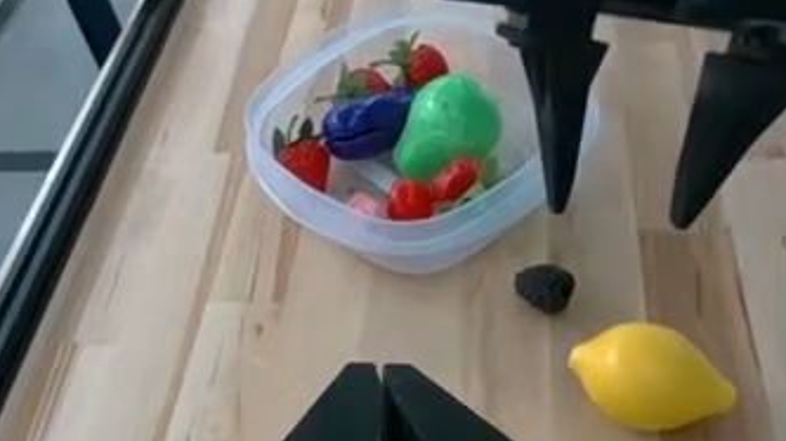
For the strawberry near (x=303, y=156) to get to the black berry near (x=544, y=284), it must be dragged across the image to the right.
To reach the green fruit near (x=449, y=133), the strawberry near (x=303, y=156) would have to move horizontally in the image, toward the right.
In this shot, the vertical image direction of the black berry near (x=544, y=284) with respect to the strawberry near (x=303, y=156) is down.
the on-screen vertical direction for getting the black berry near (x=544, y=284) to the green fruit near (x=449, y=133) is up
